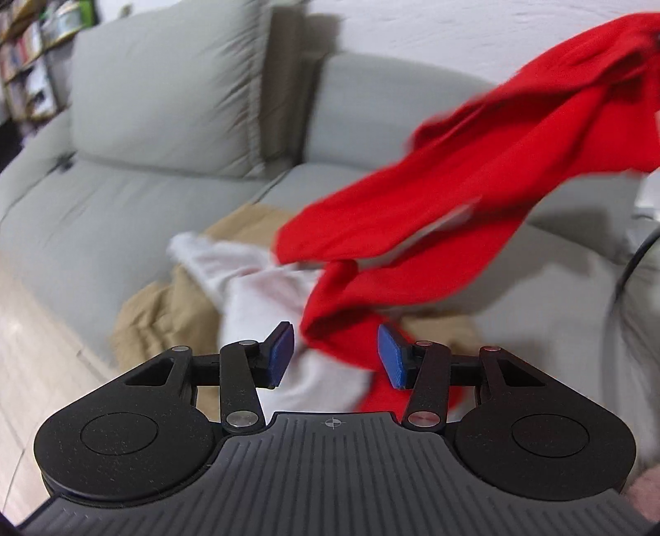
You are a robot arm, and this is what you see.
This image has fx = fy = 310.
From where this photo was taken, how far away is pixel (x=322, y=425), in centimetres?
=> 6.1 centimetres
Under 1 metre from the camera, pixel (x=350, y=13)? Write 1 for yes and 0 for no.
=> 1
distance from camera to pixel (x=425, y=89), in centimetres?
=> 59.1 centimetres
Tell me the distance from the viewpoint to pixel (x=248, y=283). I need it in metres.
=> 0.310 metres
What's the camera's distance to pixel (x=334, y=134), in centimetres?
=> 70.7 centimetres
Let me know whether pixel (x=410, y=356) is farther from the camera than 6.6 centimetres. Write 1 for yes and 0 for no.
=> 1
